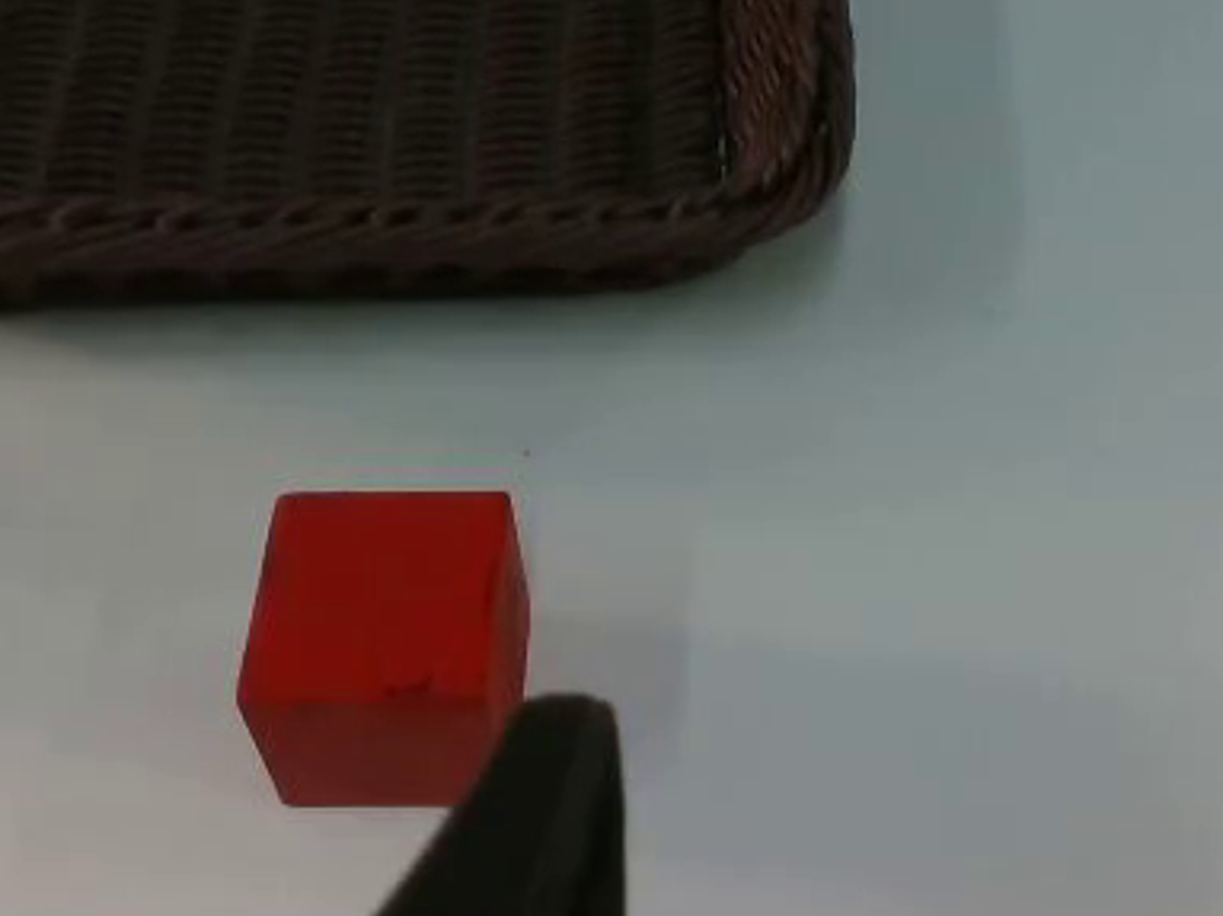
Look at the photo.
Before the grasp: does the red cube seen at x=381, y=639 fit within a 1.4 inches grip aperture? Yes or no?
no
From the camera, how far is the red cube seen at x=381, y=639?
15.1 inches or so.
